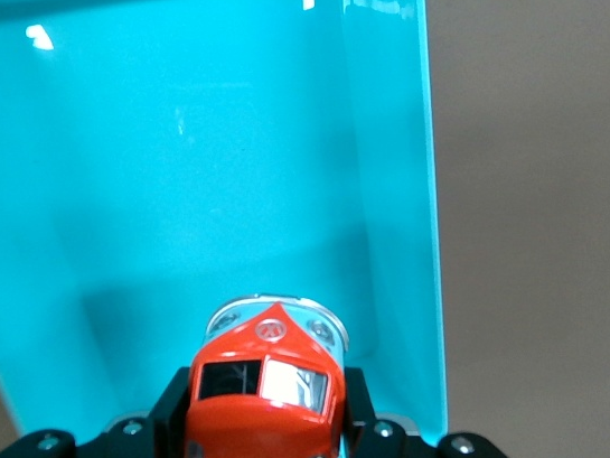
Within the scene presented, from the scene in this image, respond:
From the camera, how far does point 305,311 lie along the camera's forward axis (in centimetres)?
14.9

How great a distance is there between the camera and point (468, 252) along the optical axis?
1.199 feet

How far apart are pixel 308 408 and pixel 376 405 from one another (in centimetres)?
22.7

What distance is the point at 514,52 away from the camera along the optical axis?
12.71 inches

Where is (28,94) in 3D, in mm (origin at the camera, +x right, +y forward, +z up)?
(-174, 269, 84)

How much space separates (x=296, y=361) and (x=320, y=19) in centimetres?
24.5

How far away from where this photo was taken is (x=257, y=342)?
0.423 feet

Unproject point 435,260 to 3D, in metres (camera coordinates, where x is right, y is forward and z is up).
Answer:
(0.075, 0.248, -0.018)

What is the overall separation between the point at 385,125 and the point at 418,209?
0.188 ft

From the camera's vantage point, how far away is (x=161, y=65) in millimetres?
281

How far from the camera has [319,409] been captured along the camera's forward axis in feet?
0.384

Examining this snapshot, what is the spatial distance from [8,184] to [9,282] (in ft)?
0.192

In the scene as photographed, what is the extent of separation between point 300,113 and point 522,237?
0.219 metres

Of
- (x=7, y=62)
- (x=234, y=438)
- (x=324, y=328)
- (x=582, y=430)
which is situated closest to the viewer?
(x=234, y=438)

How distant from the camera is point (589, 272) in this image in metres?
0.398

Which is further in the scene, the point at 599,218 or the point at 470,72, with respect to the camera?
the point at 599,218

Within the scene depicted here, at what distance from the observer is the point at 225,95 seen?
0.294 m

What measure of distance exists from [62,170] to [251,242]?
5.42 inches

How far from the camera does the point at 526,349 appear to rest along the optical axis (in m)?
0.410

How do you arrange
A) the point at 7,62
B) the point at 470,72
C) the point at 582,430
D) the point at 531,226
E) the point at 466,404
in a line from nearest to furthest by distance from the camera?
the point at 7,62 < the point at 470,72 < the point at 531,226 < the point at 466,404 < the point at 582,430

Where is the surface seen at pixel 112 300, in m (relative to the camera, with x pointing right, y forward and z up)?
(-0.143, 0.319, -0.053)

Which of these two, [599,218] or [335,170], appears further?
[599,218]

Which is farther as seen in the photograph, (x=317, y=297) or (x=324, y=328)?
(x=317, y=297)
